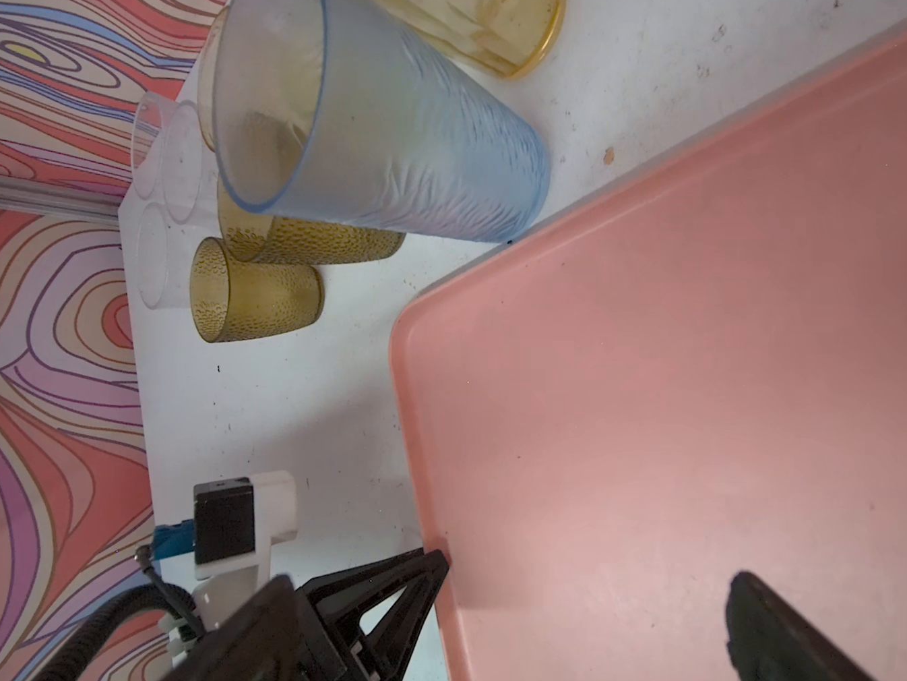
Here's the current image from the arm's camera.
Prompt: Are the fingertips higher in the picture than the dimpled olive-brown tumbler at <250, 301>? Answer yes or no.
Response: No.

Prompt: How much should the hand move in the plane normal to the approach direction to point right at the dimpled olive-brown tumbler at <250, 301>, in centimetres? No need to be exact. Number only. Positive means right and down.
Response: -19, 3

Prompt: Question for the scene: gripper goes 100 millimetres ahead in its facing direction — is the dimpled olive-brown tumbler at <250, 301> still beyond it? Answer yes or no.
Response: Yes.

